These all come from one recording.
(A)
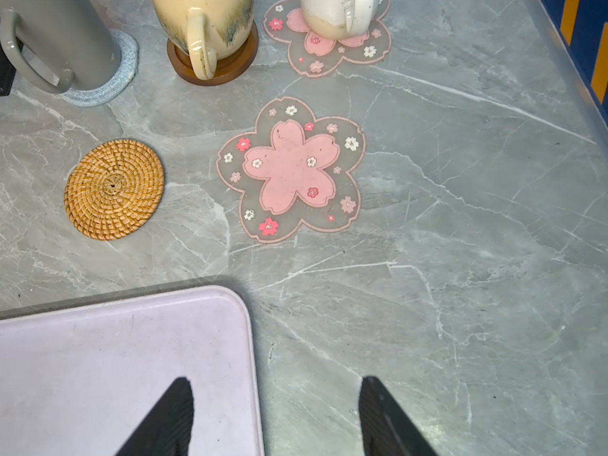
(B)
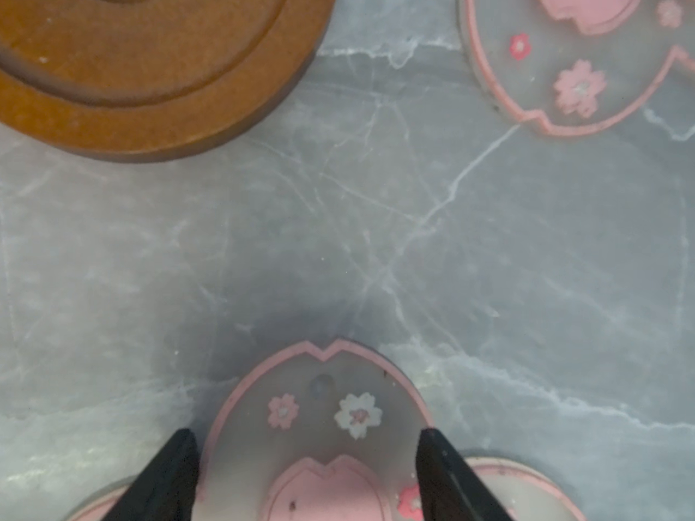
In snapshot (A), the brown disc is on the left.
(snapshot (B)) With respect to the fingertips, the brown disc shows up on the left side of the frame.
